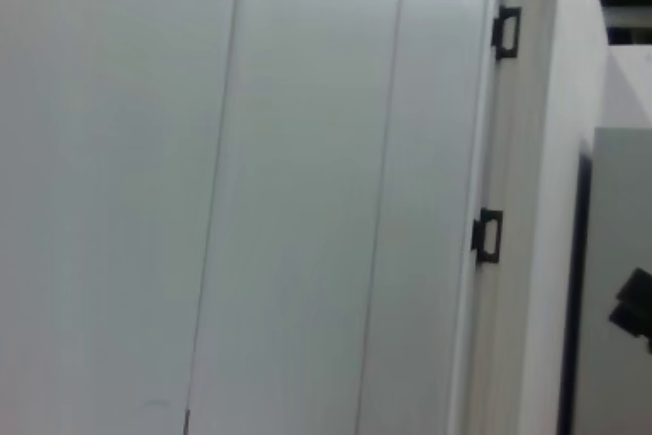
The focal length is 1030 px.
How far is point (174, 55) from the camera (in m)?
0.625
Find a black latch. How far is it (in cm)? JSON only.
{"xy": [491, 216], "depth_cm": 252.5}
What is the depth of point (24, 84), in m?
0.492
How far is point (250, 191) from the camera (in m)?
0.755
